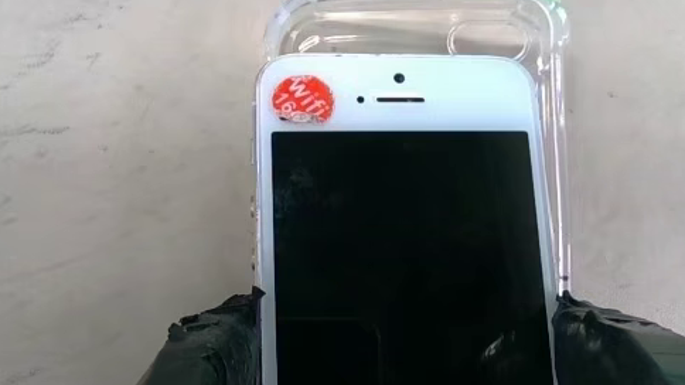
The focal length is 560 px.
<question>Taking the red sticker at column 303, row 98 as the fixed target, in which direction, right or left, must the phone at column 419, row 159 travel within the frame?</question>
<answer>Left</answer>
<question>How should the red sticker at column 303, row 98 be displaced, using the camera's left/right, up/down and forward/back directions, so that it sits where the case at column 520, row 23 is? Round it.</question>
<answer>Right 5 cm, up 2 cm, forward 2 cm</answer>
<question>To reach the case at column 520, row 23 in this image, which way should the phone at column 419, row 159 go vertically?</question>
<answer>Up</answer>
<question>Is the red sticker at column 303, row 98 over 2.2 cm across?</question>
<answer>No</answer>
